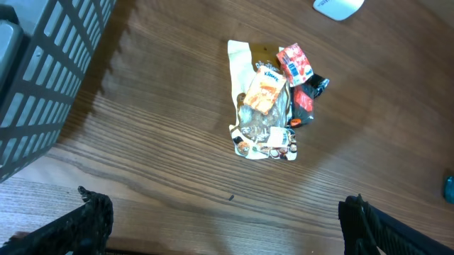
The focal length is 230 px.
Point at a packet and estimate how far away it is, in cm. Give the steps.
Pixel: (295, 66)
Endpoints: (287, 48), (303, 82)
Size in the image = √((303 - 287)² + (82 - 48)²) = 38 px
Real size ≈ 7.2 cm
Distance = focal length · real size / size in the image = 230 · 7.2 / 38 = 43.6 cm
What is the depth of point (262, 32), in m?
0.461
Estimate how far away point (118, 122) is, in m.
0.377
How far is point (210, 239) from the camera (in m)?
0.430
